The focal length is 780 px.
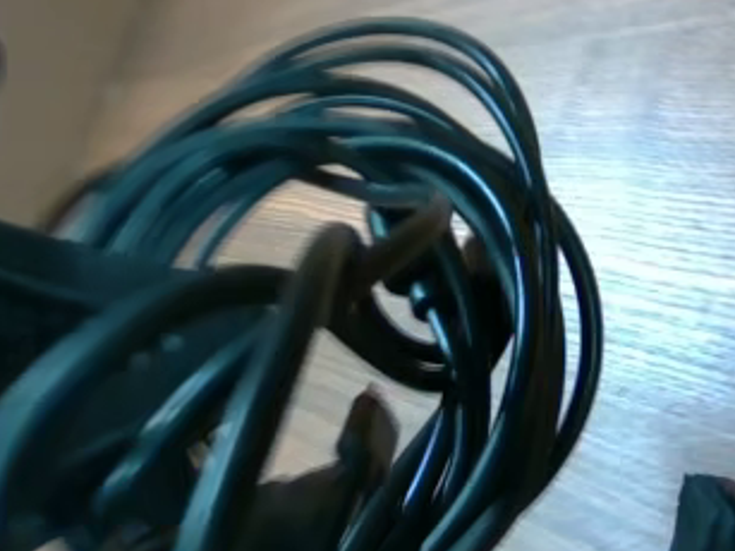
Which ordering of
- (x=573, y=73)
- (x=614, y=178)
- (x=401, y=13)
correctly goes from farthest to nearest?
(x=401, y=13) → (x=573, y=73) → (x=614, y=178)

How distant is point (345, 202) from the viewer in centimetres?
40.2

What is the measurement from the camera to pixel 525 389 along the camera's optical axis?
0.376 feet

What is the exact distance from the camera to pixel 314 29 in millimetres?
489

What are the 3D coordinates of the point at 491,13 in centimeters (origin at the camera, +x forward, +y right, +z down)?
(36.1, 5.9, -12.4)

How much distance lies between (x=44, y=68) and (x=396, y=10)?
1.592ft

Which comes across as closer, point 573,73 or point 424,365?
point 424,365

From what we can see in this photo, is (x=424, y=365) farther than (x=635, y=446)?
No

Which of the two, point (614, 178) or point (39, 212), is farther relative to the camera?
point (39, 212)

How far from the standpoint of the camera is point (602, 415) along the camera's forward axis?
25.7cm

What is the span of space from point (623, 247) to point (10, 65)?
677 millimetres

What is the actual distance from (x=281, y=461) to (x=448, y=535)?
0.900 ft

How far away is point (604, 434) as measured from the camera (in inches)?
10.02

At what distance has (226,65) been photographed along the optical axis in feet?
1.892

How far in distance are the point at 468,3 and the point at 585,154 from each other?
0.126 metres

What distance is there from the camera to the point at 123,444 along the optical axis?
0.378ft

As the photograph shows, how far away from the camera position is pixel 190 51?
0.644 metres

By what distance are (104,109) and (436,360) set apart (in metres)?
0.737

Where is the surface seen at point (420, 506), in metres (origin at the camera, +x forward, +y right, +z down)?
(0.116, 0.008, 0.033)

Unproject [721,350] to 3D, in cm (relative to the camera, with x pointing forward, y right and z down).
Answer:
(23.5, 10.5, 2.2)

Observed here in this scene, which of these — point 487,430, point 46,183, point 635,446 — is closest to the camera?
point 487,430

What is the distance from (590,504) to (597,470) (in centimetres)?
1.1

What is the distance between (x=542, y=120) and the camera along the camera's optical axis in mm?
316
